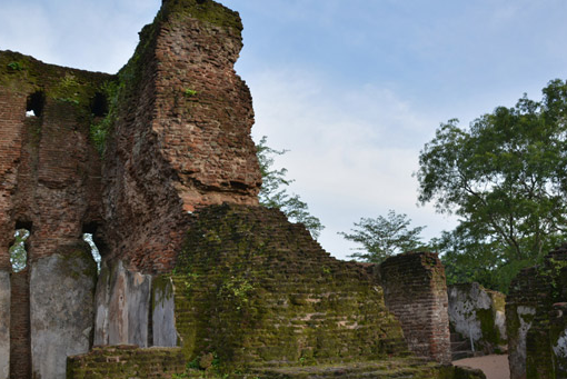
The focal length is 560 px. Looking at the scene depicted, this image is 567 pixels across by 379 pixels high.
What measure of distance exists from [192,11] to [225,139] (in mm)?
3237

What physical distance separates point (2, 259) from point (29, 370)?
256cm

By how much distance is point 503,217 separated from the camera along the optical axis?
2108 cm

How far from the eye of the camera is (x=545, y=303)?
1008cm

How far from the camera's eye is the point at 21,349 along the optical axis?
1281 cm

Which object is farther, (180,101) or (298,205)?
(298,205)

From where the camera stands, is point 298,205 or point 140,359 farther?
point 298,205

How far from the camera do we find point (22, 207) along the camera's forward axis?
13.6 meters

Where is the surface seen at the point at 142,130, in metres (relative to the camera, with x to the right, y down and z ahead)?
(-3.03, -1.27, 12.22)

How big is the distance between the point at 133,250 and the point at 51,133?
4360 mm

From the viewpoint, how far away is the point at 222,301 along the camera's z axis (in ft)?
29.1

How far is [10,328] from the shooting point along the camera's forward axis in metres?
12.7

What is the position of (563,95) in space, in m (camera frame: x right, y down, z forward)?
(11.18, -3.78, 21.94)

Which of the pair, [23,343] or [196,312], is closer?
[196,312]

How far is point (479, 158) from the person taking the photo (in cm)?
2111

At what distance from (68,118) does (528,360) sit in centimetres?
1214

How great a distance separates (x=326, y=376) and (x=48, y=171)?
990cm

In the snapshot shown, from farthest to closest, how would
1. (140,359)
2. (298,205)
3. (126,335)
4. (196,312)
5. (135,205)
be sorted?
(298,205) > (135,205) > (126,335) > (196,312) > (140,359)

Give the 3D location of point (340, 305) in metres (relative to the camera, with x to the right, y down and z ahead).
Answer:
(0.94, 1.90, 9.11)

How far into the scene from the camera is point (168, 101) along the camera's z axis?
11789 mm

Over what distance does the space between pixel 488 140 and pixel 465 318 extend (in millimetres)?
8592

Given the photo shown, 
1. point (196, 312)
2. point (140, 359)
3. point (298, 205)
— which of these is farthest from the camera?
point (298, 205)

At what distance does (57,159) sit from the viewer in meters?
14.3
